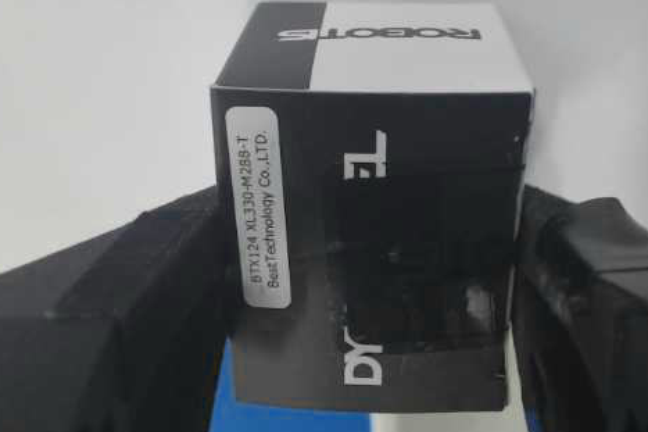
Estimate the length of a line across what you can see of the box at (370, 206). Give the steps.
Actual size ≈ 7.3 cm
Edge pixels: (368, 410), (372, 4)
Apparent size = √((372 - 368)² + (410 - 4)²) = 406 px
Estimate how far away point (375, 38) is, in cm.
15.0
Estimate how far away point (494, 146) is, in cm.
12.7
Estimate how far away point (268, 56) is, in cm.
14.0
